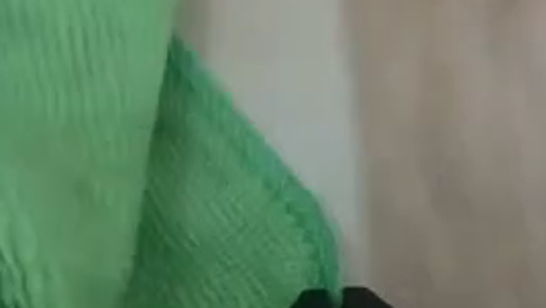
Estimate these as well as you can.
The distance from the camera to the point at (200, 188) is 11.8 centimeters.
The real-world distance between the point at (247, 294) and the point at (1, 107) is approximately 5.1 centimeters.
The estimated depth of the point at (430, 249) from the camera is 11.7 centimeters.
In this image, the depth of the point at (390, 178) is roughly 12.1 centimeters.
